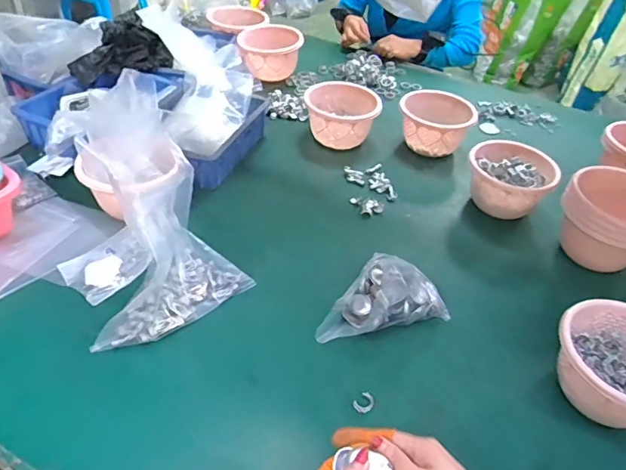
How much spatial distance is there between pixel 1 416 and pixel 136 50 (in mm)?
754

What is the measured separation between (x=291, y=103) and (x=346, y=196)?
32.9cm

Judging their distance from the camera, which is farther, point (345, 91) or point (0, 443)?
point (345, 91)

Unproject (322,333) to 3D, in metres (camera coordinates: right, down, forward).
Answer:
(0.013, 0.125, 0.628)

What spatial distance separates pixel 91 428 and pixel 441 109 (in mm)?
883

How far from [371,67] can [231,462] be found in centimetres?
104.0

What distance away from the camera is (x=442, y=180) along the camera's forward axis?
99.3cm

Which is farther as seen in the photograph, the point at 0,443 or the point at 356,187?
the point at 356,187

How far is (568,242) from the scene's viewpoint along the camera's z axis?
0.793m

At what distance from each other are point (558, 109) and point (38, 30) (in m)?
1.205

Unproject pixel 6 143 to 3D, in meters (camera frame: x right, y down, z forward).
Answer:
(-0.519, -0.154, 0.861)

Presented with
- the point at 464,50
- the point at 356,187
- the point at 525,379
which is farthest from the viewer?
the point at 464,50

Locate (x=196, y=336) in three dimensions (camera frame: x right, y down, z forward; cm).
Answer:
(-14.5, 12.7, 62.7)

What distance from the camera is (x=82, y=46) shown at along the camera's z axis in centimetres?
104.0

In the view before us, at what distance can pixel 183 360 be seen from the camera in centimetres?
59.8

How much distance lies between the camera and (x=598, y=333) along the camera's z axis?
0.615 metres

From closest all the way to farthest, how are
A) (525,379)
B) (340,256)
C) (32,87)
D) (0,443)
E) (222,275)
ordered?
(0,443) → (525,379) → (222,275) → (340,256) → (32,87)

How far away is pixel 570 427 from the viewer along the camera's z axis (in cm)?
57.4

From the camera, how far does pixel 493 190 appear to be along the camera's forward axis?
82.0cm

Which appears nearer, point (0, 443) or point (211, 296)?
point (0, 443)

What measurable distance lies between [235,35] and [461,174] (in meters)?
0.638

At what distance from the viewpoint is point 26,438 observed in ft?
1.693

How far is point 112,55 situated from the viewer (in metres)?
1.021
